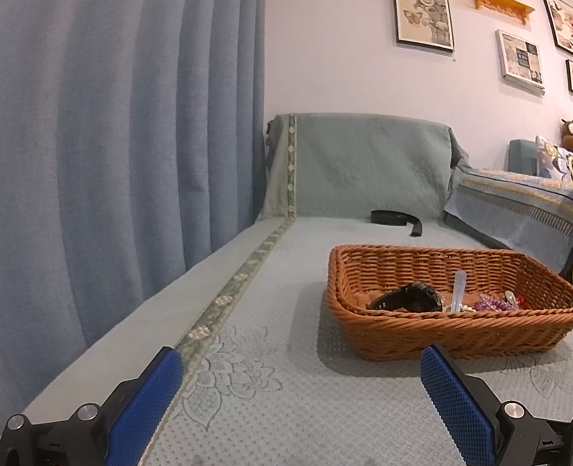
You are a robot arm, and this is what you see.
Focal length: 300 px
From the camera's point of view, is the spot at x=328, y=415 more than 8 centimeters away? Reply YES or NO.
YES
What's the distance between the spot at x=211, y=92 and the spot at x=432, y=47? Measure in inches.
I get 44.4 inches.
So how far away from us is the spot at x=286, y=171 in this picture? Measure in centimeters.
Roughly 119.8 centimeters from the viewpoint.
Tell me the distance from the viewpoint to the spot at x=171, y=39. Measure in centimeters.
52.3 centimeters or so.
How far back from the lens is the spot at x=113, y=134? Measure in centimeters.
40.4 centimeters, roughly.
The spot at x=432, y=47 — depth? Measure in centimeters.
114.1 centimeters, roughly.
